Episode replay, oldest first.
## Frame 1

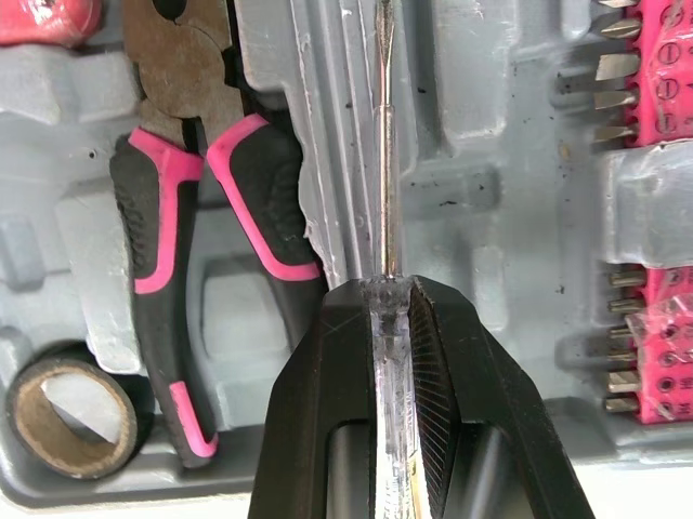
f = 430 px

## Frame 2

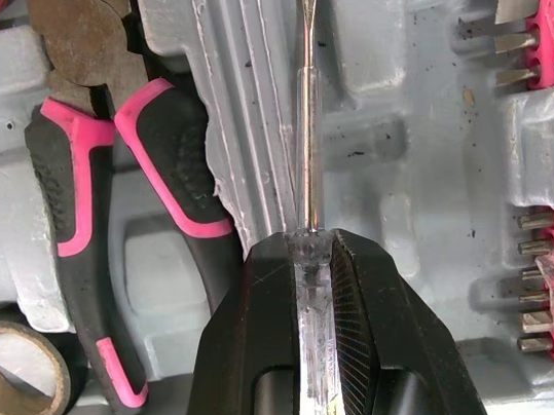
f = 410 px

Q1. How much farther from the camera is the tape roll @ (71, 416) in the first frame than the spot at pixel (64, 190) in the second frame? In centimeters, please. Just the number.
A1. 2.9

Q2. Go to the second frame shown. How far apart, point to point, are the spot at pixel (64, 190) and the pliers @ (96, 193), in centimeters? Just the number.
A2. 0.8

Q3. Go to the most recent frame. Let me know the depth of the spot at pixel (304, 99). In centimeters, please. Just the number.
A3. 10.0

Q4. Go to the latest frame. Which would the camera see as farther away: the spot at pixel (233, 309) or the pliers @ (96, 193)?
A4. pliers @ (96, 193)

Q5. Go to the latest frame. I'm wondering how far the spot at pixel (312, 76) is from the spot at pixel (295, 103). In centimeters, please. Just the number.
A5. 0.8

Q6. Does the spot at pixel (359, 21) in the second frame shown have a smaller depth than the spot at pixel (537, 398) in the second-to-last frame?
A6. No

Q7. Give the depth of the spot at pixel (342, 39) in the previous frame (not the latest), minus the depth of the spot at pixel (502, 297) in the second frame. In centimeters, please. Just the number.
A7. -2.1

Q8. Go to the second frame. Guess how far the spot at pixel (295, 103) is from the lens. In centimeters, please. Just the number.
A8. 10.1

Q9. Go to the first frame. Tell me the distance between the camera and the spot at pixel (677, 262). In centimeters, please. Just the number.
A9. 10.8

